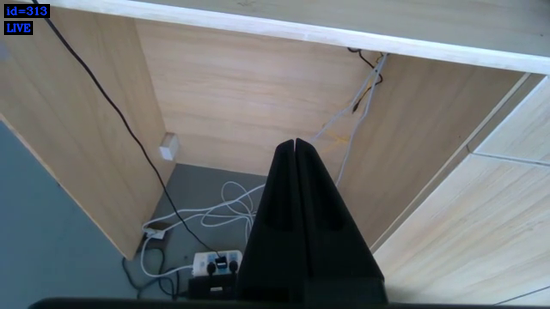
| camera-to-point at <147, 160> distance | 97.6 cm. |
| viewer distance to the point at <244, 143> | 110.9 cm. |
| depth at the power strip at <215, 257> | 101.5 cm. |
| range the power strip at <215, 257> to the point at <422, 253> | 66.7 cm. |
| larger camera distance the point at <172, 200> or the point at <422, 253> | The point at <172, 200>. |
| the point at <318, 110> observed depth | 95.3 cm. |
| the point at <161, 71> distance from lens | 89.3 cm. |
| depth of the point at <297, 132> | 104.4 cm. |
